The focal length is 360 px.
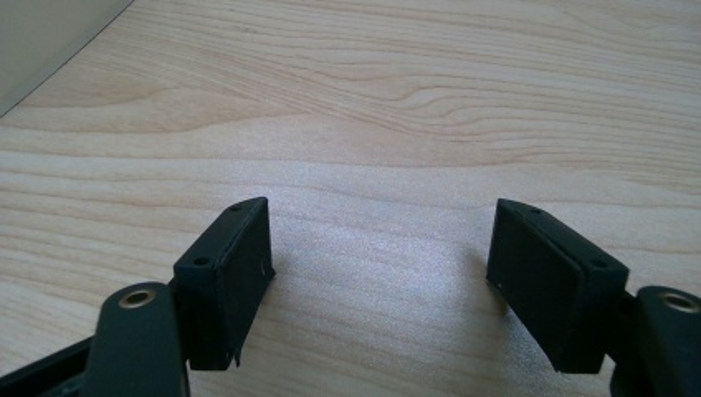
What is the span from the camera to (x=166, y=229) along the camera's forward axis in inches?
4.42

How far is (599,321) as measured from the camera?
64 millimetres

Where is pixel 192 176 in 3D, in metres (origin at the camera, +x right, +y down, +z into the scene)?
(-0.054, -0.007, 0.122)

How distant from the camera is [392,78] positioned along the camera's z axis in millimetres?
147

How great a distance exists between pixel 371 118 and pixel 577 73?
9.0cm

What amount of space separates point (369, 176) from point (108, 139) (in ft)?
0.316

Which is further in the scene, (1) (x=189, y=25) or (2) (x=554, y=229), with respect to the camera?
(1) (x=189, y=25)

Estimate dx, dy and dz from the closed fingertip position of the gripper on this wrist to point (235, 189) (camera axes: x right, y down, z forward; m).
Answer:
(-0.047, -0.009, 0.007)

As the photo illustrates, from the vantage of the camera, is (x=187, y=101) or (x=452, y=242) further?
(x=187, y=101)

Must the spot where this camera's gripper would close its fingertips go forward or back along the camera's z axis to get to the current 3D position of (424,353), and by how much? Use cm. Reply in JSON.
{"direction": "back", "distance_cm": 1.8}

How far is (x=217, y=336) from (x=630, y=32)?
206 mm

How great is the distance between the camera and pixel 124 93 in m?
0.142

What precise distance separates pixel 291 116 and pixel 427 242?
6.9 centimetres

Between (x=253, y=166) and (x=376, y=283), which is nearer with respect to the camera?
(x=376, y=283)

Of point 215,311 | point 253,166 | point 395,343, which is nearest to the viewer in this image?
point 215,311

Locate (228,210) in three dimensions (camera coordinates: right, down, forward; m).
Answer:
(-0.028, 0.003, 0.082)

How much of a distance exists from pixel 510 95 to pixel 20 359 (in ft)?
0.582

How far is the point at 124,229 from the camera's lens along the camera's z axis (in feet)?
0.368

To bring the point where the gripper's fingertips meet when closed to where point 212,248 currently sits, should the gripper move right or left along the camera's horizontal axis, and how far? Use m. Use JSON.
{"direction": "left", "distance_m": 0.035}

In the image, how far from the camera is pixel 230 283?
6.7 cm

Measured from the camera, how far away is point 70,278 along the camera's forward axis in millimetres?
104

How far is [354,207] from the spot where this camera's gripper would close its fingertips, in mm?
9

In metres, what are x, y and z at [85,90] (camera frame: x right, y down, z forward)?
(-0.107, -0.043, 0.143)

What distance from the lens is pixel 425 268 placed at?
10.6 cm

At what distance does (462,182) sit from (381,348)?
0.060m

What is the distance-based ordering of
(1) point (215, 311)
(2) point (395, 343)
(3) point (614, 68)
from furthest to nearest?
(3) point (614, 68) → (2) point (395, 343) → (1) point (215, 311)

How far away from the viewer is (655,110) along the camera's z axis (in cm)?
13.8
